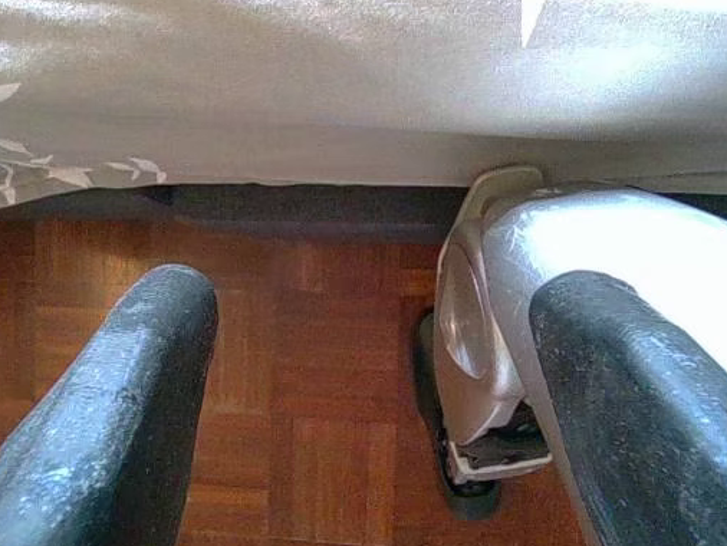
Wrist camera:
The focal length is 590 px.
Prompt: what's the gap in depth from point <674, 66> to the wood floor at <288, 456>
I need it in centimeters. Leave out the unit.
Response: 49.4

Prompt: Is point <497, 371> at a shallower depth than point <392, 28>?
Response: no

Prompt: How far off is point <698, 2> from whoever took this picture (centimeters)? Leave out the unit.
Response: 14.8

Prompt: Please compute the straight-line distance between point <497, 371> and the wood floor at <288, 456>. I need it in centimeters. Leave out the unit.
Response: 45.7

Prompt: What's the distance to point <414, 444> from the camera position (centimeters)? Leave out the unit.
Response: 66.3

Prompt: Identify whichever of point <234, 454> and point <670, 371> lies farther from the camera.
Response: point <234, 454>

